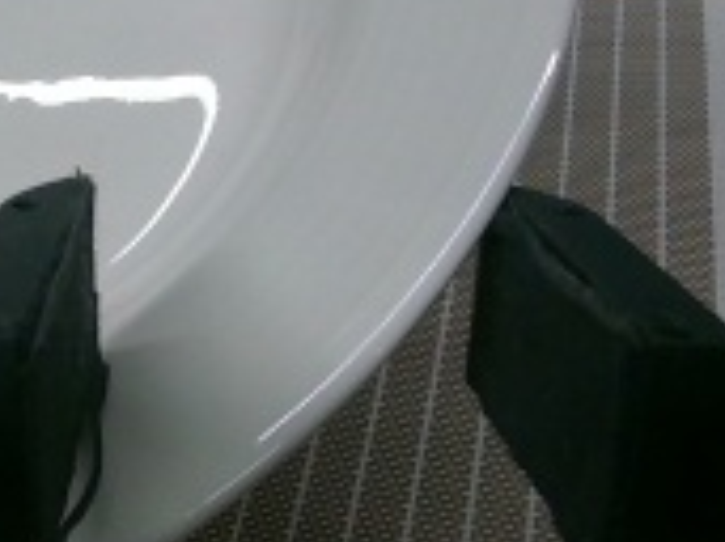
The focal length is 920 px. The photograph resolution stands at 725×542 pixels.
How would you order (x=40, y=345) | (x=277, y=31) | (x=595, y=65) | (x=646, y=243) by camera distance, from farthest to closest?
1. (x=595, y=65)
2. (x=646, y=243)
3. (x=277, y=31)
4. (x=40, y=345)

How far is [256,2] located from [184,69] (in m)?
0.018

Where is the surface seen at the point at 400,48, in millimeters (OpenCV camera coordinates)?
(4, -26, 109)

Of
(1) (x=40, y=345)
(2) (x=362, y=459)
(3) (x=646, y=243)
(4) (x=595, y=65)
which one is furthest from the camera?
(4) (x=595, y=65)

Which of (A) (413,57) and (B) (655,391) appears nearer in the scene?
(B) (655,391)

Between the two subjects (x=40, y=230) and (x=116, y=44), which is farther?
(x=116, y=44)

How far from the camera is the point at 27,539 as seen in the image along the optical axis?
7.3cm

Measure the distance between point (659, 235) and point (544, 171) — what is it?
36 mm

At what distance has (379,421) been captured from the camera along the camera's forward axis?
231 mm

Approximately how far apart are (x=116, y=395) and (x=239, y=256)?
0.020 m

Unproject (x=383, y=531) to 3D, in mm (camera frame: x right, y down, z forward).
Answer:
(4, 57, 214)

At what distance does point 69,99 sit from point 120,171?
2.2cm

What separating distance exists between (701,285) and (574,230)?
16.4 cm

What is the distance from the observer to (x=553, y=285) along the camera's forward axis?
3.36 inches

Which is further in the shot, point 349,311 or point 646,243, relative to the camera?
point 646,243

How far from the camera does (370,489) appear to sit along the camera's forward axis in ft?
0.722

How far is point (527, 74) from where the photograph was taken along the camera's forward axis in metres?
0.095

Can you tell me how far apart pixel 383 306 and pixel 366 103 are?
29 mm

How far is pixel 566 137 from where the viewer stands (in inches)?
11.12

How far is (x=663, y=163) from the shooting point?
0.272 m

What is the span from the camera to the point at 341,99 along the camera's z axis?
11.1 cm

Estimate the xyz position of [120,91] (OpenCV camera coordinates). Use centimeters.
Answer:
(-4.4, -3.3, 16.3)

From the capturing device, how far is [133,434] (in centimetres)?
8.8
